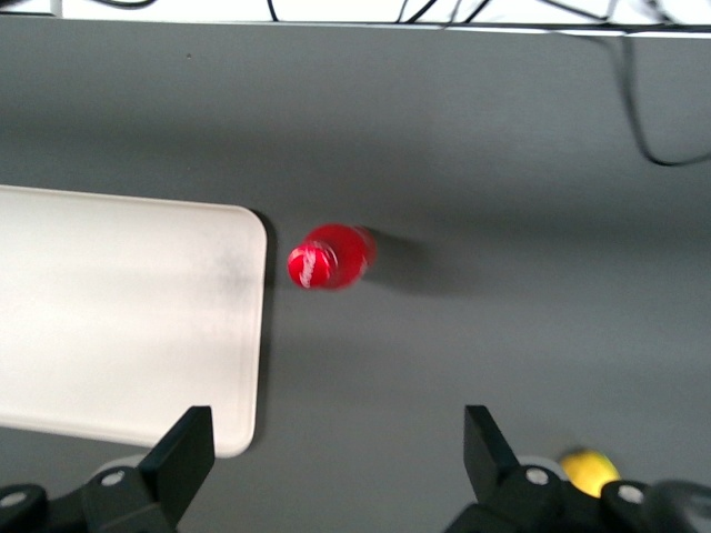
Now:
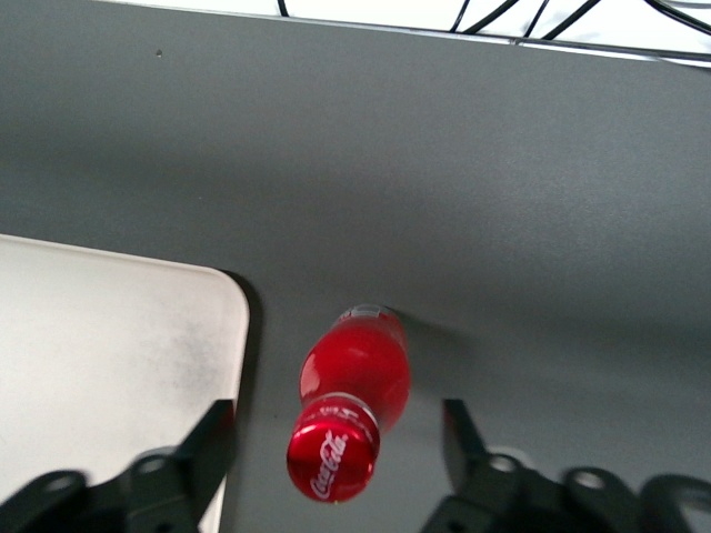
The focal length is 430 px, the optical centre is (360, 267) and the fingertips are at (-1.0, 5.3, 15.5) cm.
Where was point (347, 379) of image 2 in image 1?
[320, 237]
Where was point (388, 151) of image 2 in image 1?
[356, 114]
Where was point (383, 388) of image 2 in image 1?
[347, 255]
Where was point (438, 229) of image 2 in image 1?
[395, 168]
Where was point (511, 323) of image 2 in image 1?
[452, 231]
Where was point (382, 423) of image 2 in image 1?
[346, 269]
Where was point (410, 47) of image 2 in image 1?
[367, 37]
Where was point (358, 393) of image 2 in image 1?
[326, 242]
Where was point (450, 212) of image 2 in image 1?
[403, 155]
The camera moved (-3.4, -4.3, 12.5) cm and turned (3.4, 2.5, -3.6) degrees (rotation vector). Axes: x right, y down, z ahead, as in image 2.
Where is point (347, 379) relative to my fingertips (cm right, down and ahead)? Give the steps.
Match in image 1: (320, 237)
Lens distortion: small
With the camera's turn undone = (320, 237) rotated by (-3.4, -2.5, 3.6) degrees = (302, 259)
Shift in y = 259 - 379 = -120 px
Pixels from centre = 259 - 267 = -8 px
Depth = (focal length · move down - pixels from centre · move ahead) / shift = (430 · (-4.3) - (-8) · 12.5) / (-120) = (-1849 - (-100)) / (-120) = -1749 / (-120) = 14.6 cm
Right of the camera = (x - centre x) · depth / focal length = (347 - 360) · 14.6 / 430 = -0.4 cm
Down from the camera = (y - centre y) · depth / focal length = (379 - 267) · 14.6 / 430 = 3.8 cm
From the fingertips = (right, down, depth) - fingertips = (-0.4, 3.8, 14.6) - (-1.0, 5.3, 15.5) = (0.6, -1.5, -0.9) cm
Between the fingers? maybe
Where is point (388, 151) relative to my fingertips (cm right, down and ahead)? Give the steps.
Match in image 1: (356, 114)
Lens distortion: small
With the camera's turn undone = (356, 114) rotated by (-3.4, -2.5, 3.6) degrees = (346, 142)
Shift in x = 346 - 388 = -42 px
Pixels from centre = 346 - 360 = -14 px
Depth = (focal length · move right - pixels from centre · move ahead) / shift = (430 · (-3.4) - (-14) · 12.5) / (-42) = (-1462 - (-175)) / (-42) = -1287 / (-42) = 30.6 cm
Right of the camera = (x - centre x) · depth / focal length = (388 - 360) · 30.6 / 430 = 2.0 cm
Down from the camera = (y - centre y) · depth / focal length = (151 - 267) · 30.6 / 430 = -8.3 cm
From the fingertips = (right, down, depth) - fingertips = (2.0, -8.3, 30.6) - (-1.0, 5.3, 15.5) = (3.0, -13.6, 15.1) cm
Between the fingers? no
